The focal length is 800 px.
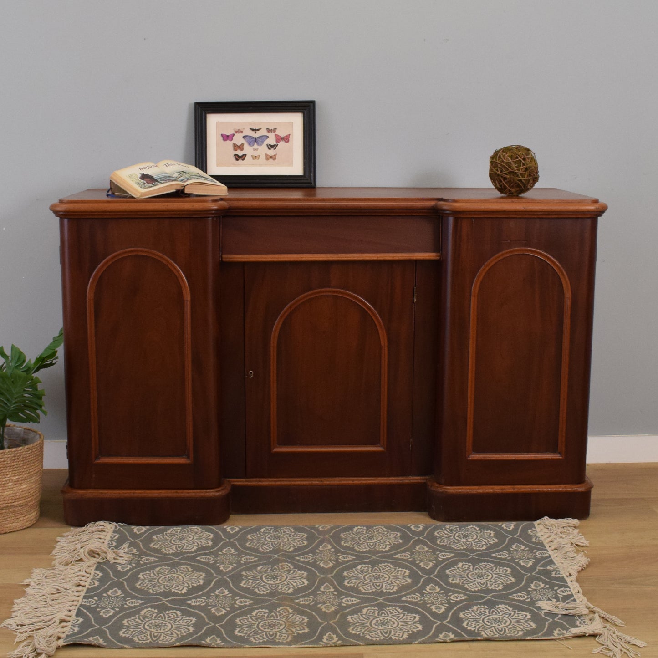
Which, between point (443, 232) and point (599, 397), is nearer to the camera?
point (443, 232)

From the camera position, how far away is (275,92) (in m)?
2.58

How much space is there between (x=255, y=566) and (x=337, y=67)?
155 cm

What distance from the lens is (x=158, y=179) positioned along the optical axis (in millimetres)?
2209

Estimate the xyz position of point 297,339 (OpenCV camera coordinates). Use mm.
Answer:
(-91, 29, 2320)

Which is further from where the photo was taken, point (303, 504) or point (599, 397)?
point (599, 397)

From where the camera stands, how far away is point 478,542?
2178 millimetres

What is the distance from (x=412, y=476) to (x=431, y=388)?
10.9 inches

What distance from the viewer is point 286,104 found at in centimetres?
257

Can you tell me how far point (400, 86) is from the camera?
8.49 feet

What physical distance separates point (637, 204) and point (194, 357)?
5.15ft

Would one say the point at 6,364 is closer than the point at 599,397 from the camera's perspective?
Yes

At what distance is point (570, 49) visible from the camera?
2.58 m

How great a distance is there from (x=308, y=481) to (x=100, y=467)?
0.60 metres

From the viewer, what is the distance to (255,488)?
93.7 inches

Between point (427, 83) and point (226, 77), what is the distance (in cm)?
65

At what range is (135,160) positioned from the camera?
261 cm

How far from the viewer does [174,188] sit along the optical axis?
2.18 metres

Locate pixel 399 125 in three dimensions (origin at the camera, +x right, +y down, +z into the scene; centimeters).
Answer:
(23, -66, 261)

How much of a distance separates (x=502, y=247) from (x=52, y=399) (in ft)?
5.21

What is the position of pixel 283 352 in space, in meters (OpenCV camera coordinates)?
(-0.13, 0.07, 2.33)
